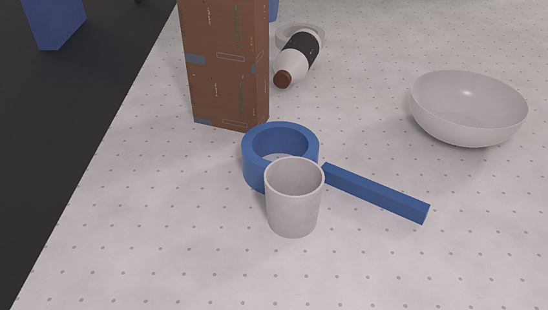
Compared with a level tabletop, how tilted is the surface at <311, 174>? about 87 degrees
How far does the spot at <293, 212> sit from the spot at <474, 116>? about 0.39 meters
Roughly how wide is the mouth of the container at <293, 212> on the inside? about 0.06 meters
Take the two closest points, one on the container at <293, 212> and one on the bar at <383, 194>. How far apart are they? about 0.05 meters
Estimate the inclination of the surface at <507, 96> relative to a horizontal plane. about 81 degrees
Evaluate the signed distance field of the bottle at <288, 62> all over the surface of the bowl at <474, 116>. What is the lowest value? about 0.19 meters
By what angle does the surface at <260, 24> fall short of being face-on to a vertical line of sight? about 90 degrees
